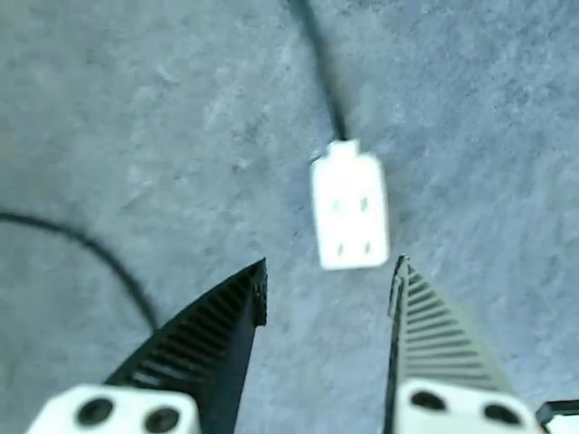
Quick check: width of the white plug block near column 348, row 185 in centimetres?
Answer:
around 3.2 cm
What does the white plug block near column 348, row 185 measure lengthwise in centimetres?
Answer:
around 5.7 cm
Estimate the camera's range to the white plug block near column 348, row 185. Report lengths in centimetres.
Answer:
around 17.5 cm
